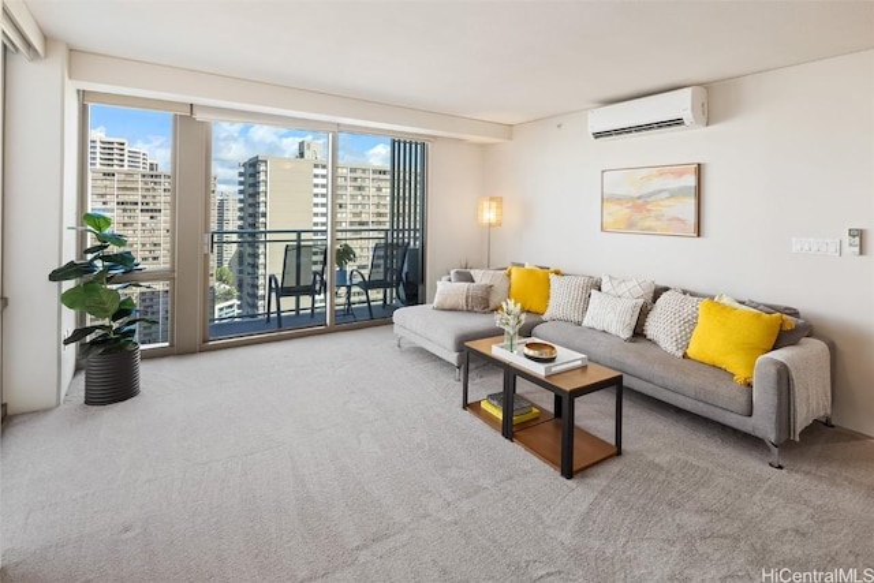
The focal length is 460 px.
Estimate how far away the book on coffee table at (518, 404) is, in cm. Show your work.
Opposite edges: (482, 402), (531, 403)
Physical span ≈ 32.0 cm
Span in the image = sqrt((531 - 482)^2 + (403 - 402)^2) = 49 px
Depth = focal length * physical span / span in the image = 460 * 32.0 / 49 = 300.4 cm
